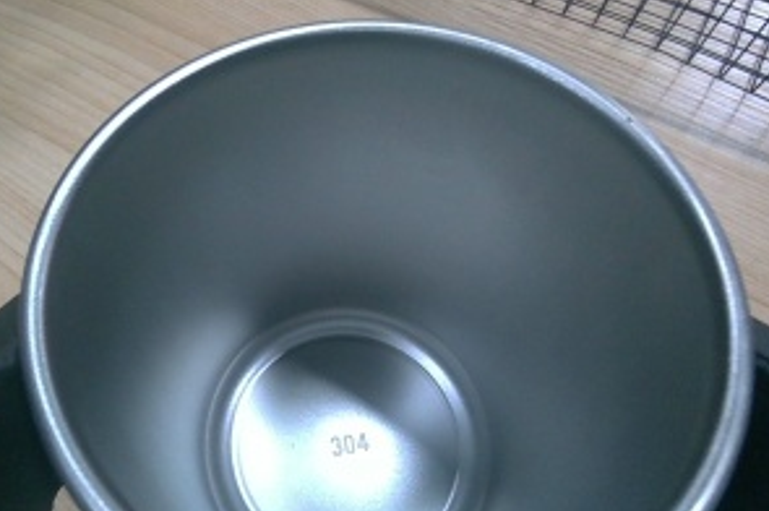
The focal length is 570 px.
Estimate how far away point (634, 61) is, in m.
0.232
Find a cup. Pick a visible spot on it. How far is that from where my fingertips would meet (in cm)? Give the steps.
Where the fingertips would meet: at (350, 309), depth ~ 11.2 cm
Cup: at (381, 277), depth ~ 11.0 cm
Forward = object depth - fingertip depth = 11.0 - 11.2 = -0.2 cm
Right of the fingertips ~ 0.6 cm
Down from the fingertips ~ -0.6 cm
Distance = sqrt(forward**2 + right**2 + down**2) = sqrt((-0.2)**2 + 0.6**2 + (-0.6)**2) = 0.9 cm
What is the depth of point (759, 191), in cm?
19.7
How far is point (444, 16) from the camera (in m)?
0.250
